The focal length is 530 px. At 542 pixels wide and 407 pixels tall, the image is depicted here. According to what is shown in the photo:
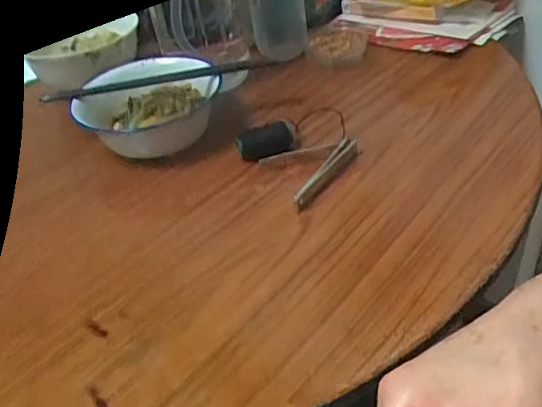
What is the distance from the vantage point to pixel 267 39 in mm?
678

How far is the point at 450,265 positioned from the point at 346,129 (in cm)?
21.7

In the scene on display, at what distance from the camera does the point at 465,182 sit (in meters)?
0.45

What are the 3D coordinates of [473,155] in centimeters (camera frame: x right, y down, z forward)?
(18.5, -4.4, 48.2)

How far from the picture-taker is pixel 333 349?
0.34m

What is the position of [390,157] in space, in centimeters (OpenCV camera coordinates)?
(11.2, -4.3, 49.2)

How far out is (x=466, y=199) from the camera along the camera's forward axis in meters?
0.43

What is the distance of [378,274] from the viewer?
0.39 metres

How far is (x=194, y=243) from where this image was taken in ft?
1.46

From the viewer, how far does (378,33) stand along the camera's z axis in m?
0.73

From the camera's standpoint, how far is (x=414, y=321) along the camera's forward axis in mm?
350

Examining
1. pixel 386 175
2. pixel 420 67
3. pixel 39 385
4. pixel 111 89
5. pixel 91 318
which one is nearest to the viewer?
pixel 39 385

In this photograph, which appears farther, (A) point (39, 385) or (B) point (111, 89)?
(B) point (111, 89)

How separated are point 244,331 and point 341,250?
0.10 m

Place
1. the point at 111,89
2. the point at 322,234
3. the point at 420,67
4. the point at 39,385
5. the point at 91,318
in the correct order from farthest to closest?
the point at 420,67 → the point at 111,89 → the point at 322,234 → the point at 91,318 → the point at 39,385

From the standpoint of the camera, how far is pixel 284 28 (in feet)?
2.19

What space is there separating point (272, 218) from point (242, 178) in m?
0.06

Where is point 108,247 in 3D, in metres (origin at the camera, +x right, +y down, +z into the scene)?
(-0.140, 0.038, 0.455)

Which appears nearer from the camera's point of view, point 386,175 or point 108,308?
point 108,308

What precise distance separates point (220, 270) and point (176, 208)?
3.74 inches

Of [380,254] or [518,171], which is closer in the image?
[380,254]

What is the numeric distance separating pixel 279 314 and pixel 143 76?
33.3 centimetres

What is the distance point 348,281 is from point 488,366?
0.15m
